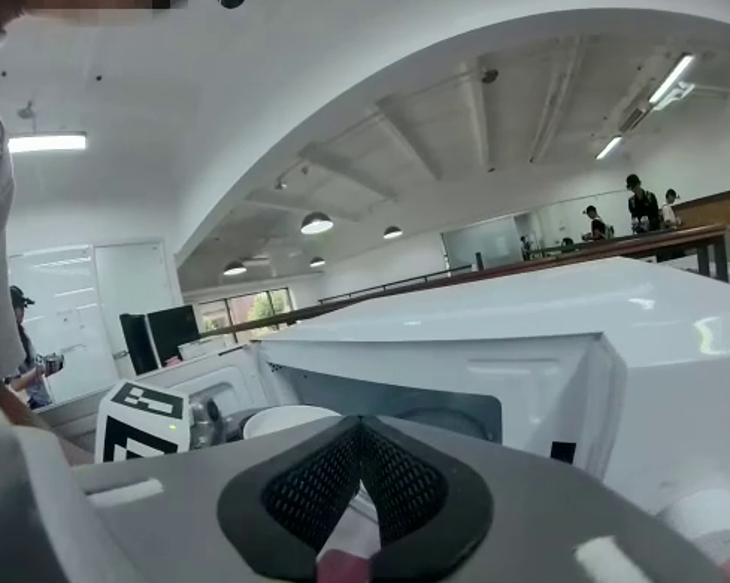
[request] Under 1.1 metres from the camera, pixel <211, 172>?
Options: No | Yes
[reply] No
[request] Under 2.4 metres from the camera, pixel <353, 112>?
Options: Yes | No
[reply] Yes
[request] Under 0.47 metres from the camera, pixel <363, 96>?
Options: No | Yes
[reply] No
[request] Under 0.1 metres from the camera, pixel <217, 383>?
Options: No | Yes
[reply] No
[request] Under 0.9 metres from the camera, pixel <181, 339>?
Options: Yes | No
[reply] No
[request] Under 0.04 metres from the camera, pixel <479, 355>?
Options: Yes | No
[reply] No
